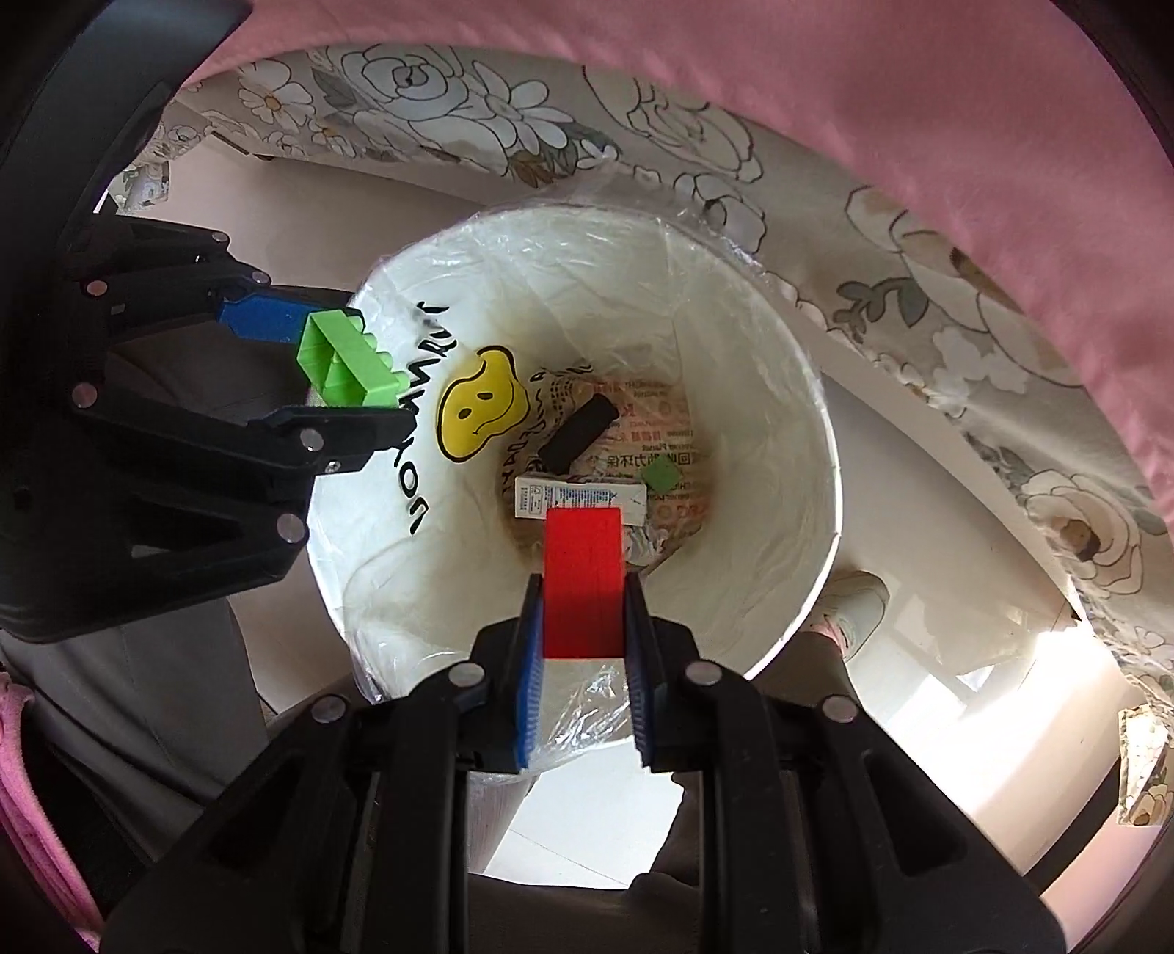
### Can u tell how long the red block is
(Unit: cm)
4 centimetres

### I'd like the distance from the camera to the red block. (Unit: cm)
12 centimetres

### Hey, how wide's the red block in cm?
2 centimetres

